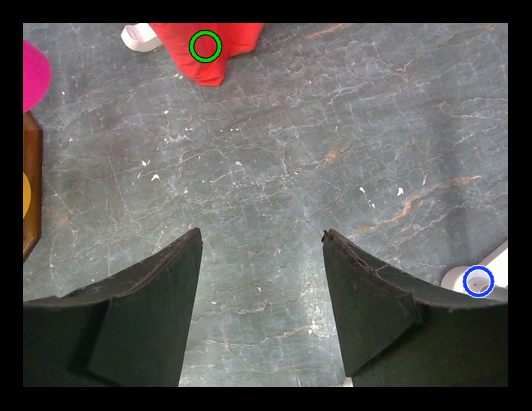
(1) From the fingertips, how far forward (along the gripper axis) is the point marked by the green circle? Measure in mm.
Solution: 266 mm
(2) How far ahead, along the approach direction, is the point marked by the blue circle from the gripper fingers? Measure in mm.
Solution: 56 mm
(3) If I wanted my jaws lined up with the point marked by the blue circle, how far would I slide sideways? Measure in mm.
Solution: Right by 235 mm
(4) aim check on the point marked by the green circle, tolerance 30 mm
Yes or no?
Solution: No
